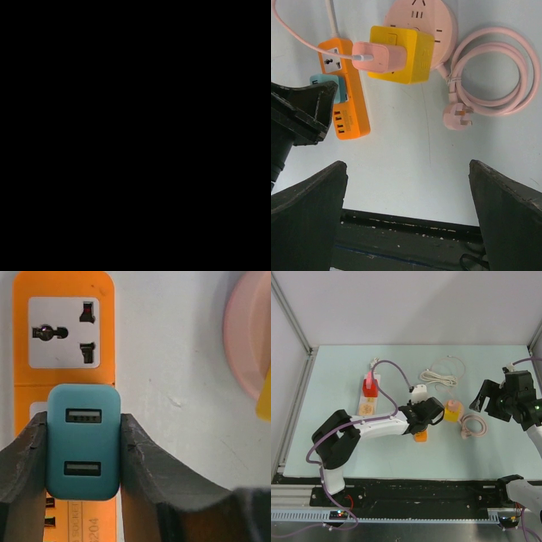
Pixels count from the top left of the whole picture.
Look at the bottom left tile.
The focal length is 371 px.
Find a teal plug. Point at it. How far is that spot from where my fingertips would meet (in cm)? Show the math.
Where the fingertips would meet: at (86, 425), depth ≈ 14.9 cm
Teal plug: at (83, 459), depth ≈ 12.4 cm
Ahead = object depth - fingertip depth = 12.4 - 14.9 = -2.5 cm
Right of the fingertips ≈ -0.1 cm
Down from the fingertips ≈ 0.8 cm
Distance = sqrt(ahead^2 + right^2 + down^2) = sqrt((-2.5)^2 + (-0.1)^2 + 0.8^2) = 2.6 cm
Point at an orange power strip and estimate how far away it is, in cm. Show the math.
Pixel: (71, 300)
Opposite edges: (13, 351), (114, 351)
Apparent span = 114 - 13 = 101 px
Actual span ≈ 4.8 cm
Distance = focal length * actual span / apparent span = 371 * 4.8 / 101 = 17.6 cm
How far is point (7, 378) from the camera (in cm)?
20.3
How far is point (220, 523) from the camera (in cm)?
3.9
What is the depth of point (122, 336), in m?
0.21
